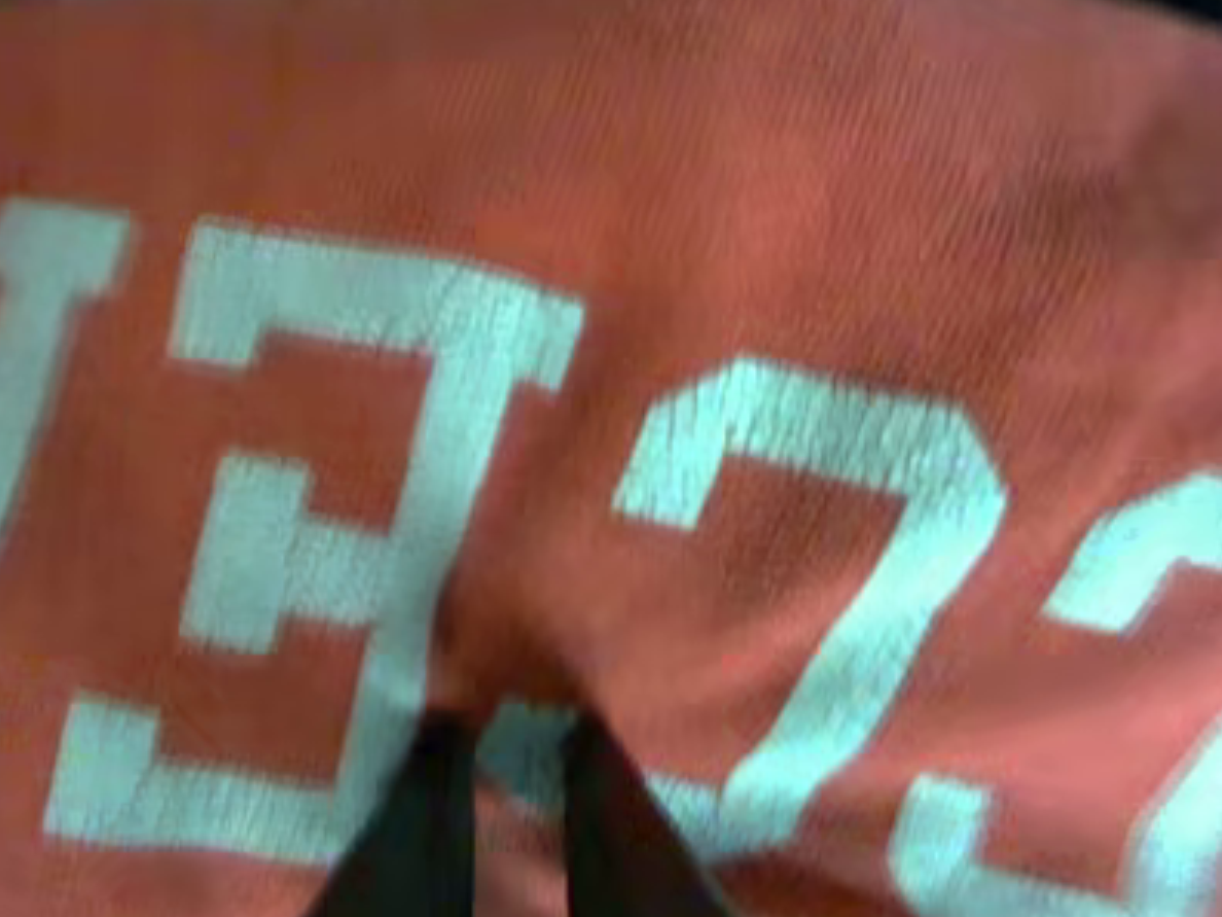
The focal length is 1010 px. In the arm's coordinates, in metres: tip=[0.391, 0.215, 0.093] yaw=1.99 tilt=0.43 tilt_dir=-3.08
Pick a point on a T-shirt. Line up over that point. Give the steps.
T-shirt: at (766, 344)
Spot straight below the gripper: (518, 776)
Error right in the picture ≈ 0.021 m
Error up in the picture ≈ 0.041 m
Picture right, in the arm's axes = (cos(yaw), sin(yaw)) = (cos(1.99), sin(1.99)) = (-0.407, 0.913)
Picture up, in the arm's axes = (-sin(yaw), cos(yaw)) = (-0.913, -0.407)
Move = error right × picture right + error up × picture up = 0.021 × (-0.407, 0.913) + 0.041 × (-0.913, -0.407) = (-0.046, 0.002) m
New position = tip + move = (0.391, 0.215) + (-0.046, 0.002) = (0.345, 0.217) m
Distance to move = √((-0.046)² + 0.002²) = 0.046 m
Lined up before moving (within 0.02 m)? 0.046 ≥ 0.02, so no
